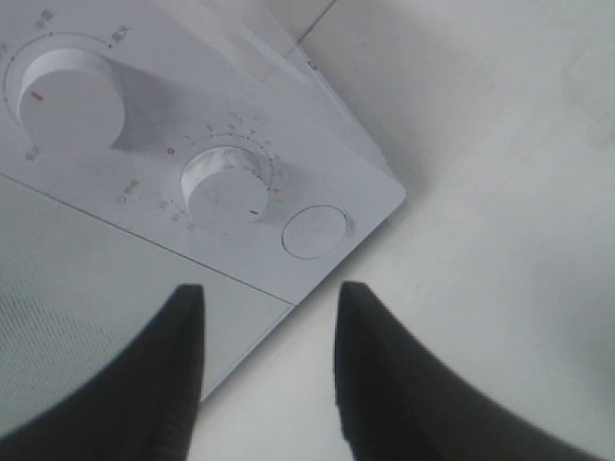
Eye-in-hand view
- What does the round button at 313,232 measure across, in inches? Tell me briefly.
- To fit around the round button at 313,232, the fingers should spread 1.4 in.
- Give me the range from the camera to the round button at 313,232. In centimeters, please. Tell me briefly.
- The depth of the round button at 313,232 is 28.5 cm.
